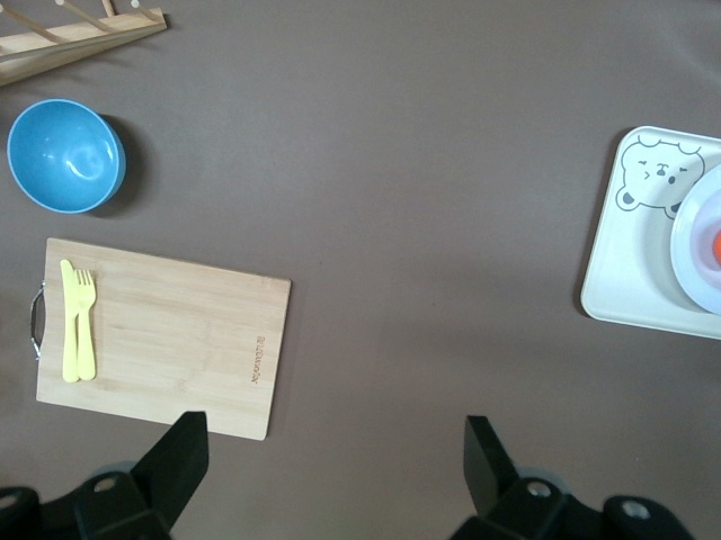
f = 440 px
How far back from the lens is point (240, 312) (cm)? Roughly is fine.
=> 60
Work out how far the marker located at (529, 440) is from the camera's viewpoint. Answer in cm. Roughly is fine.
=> Not visible
